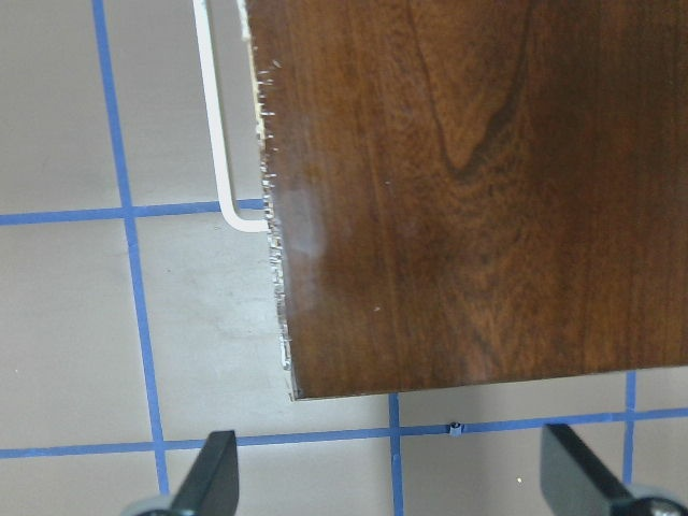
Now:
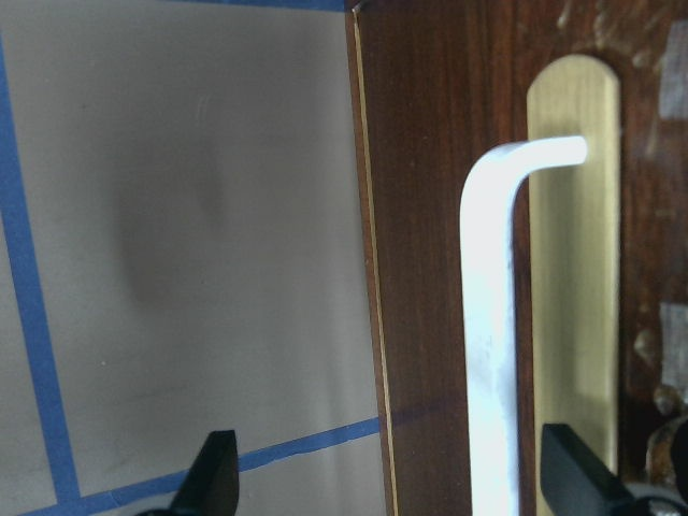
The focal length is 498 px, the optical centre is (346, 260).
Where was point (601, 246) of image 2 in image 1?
out of view
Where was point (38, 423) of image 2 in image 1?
[114, 161]
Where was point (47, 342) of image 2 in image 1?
[119, 120]
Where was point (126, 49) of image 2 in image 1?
out of view
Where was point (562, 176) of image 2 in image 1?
out of view
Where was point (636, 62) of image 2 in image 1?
out of view
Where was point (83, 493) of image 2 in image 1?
[134, 204]
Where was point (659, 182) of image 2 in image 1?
out of view
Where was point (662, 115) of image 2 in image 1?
out of view
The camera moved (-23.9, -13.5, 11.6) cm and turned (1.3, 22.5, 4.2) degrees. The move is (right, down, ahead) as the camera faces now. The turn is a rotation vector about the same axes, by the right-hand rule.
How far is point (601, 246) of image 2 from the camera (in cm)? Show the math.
In image 1: out of view, so can't triangulate
Depth by eye ~ 12.8 cm
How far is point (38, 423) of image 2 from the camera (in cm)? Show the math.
In image 1: (114, 161)
Lens distortion: small
With the camera's turn undone = (114, 161) rotated by (-1.3, -22.5, -4.2) degrees = (-205, 173)
Disparity in y = 173 - 423 = -250 px
Pixels from centre = 173 - 260 = -87 px
Depth = (focal length * move down - pixels from centre * move ahead) / disparity = (498 * (-13.5) - (-87) * 11.6) / (-250) = (-6723 - (-1009.2)) / (-250) = -5713.8 / (-250) = 22.9 cm
